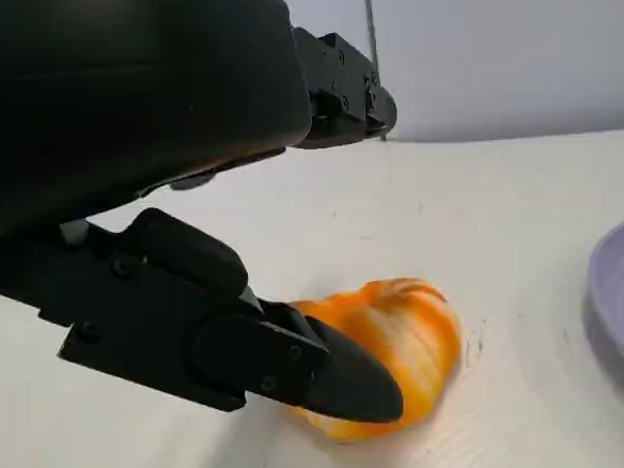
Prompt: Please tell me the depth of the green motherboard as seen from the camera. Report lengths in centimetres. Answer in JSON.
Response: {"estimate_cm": null}

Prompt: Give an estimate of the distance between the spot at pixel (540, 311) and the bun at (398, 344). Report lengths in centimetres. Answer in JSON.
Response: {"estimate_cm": 11.8}

